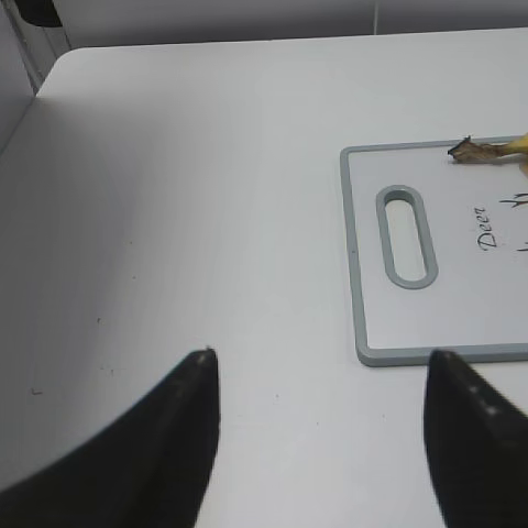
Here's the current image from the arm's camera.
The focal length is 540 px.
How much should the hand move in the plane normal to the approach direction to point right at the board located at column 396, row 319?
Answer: right: 2.3 inches / down: 4.5 inches
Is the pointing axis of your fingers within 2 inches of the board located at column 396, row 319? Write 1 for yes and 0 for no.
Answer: 0
